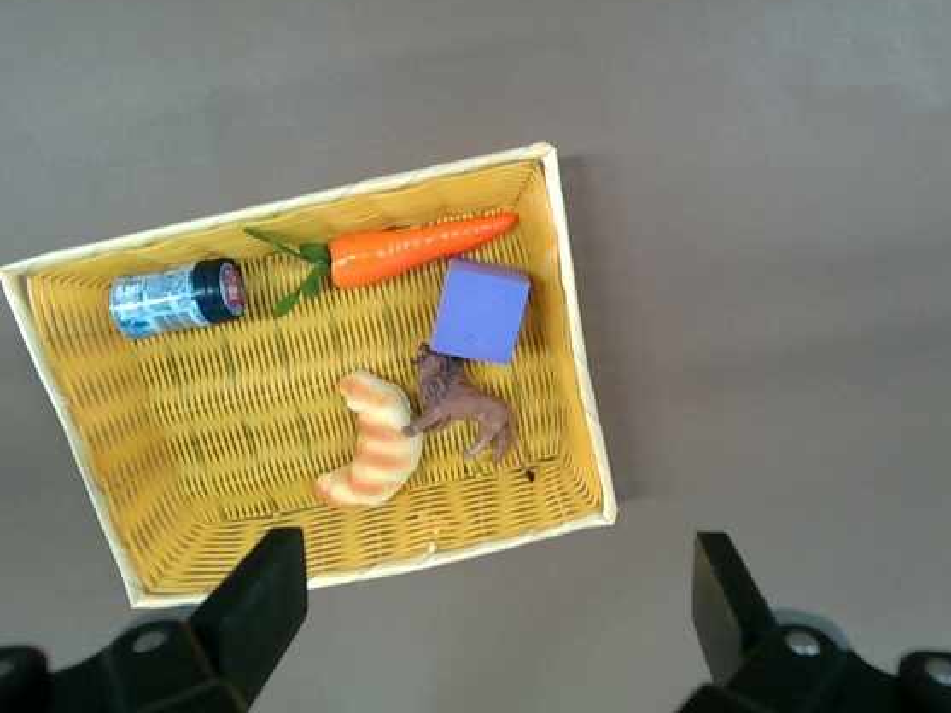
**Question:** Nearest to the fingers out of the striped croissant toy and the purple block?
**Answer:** Go with the purple block.

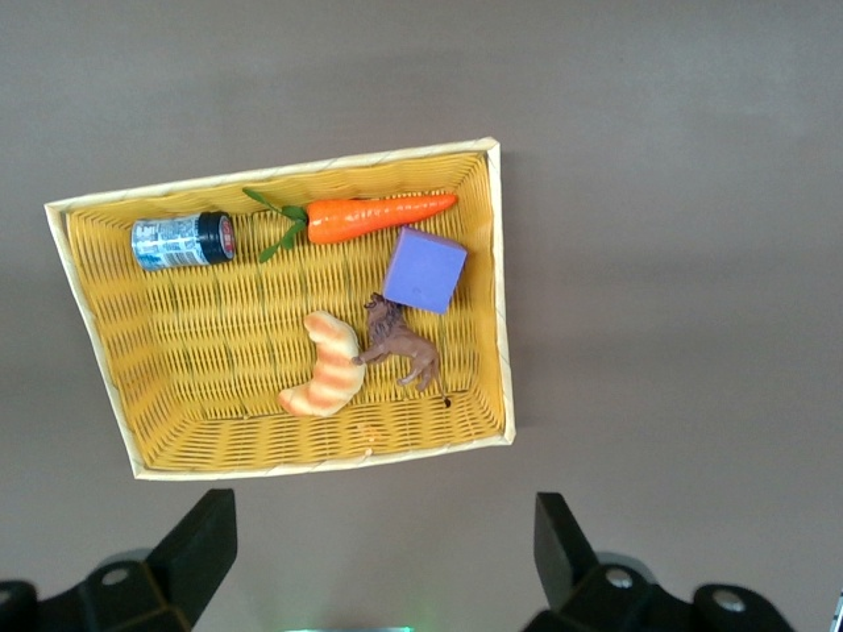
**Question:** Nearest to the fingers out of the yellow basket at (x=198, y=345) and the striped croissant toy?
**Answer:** Go with the striped croissant toy.

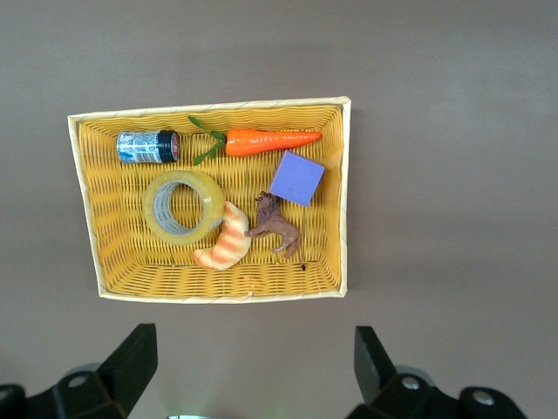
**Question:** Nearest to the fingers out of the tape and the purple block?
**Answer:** Go with the purple block.

